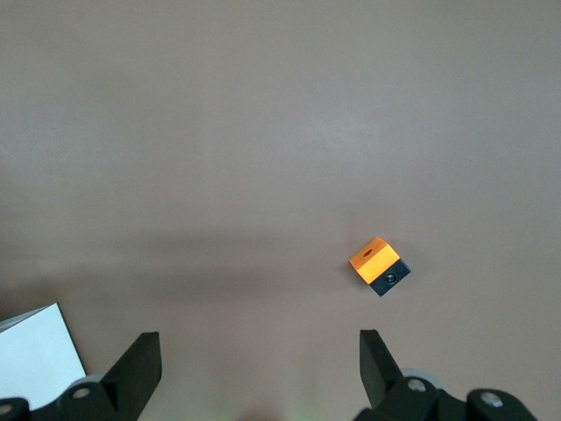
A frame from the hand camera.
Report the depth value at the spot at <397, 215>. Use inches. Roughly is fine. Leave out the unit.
26
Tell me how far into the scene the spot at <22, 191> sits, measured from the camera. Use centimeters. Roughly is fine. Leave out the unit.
65
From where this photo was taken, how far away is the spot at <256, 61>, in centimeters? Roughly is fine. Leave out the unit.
62
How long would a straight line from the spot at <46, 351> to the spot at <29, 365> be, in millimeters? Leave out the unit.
41
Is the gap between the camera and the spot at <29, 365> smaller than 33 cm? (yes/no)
No
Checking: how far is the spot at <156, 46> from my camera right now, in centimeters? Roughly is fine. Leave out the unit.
62
